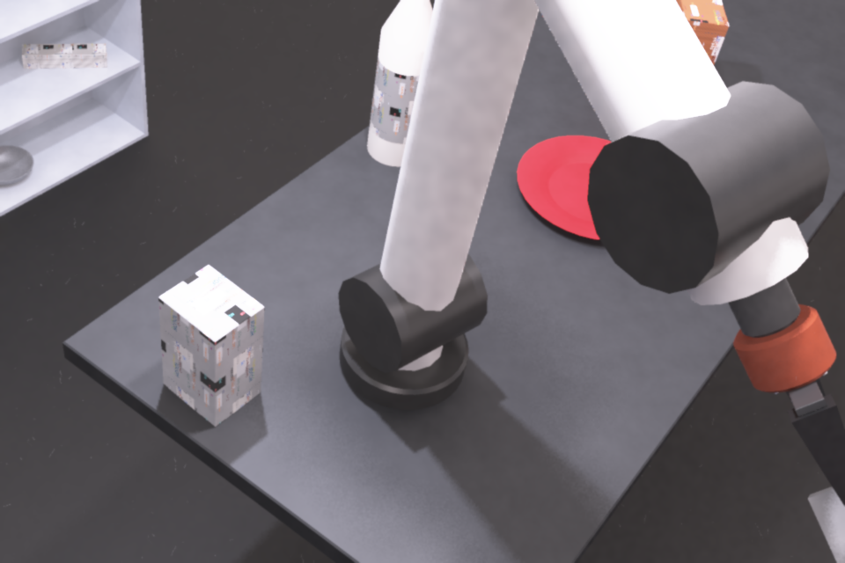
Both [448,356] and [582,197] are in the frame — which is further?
[582,197]

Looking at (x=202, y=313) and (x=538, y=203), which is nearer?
(x=202, y=313)

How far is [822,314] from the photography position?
2492 mm

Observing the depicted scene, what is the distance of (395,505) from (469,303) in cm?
22.2

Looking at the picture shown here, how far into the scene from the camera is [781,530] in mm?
2064

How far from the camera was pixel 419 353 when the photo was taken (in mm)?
1140

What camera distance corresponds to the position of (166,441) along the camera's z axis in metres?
2.019

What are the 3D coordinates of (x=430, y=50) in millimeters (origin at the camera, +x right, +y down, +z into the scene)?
(7, -193, 910)

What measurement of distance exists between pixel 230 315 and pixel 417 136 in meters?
0.267

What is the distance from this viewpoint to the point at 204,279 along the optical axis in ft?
3.620

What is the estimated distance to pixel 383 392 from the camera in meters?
1.177

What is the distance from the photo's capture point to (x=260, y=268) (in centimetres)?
131.7

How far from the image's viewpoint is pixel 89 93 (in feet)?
8.700

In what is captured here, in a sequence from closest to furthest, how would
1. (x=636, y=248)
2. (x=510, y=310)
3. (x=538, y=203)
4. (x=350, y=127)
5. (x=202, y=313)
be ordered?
(x=636, y=248)
(x=202, y=313)
(x=510, y=310)
(x=538, y=203)
(x=350, y=127)

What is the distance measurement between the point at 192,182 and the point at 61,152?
0.310 metres

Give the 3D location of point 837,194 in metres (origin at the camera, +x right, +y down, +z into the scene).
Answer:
(0.598, -0.125, 1.571)

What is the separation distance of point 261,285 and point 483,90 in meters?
0.488

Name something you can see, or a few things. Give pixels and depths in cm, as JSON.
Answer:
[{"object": "box", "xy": [211, 344], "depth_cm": 105.6}]
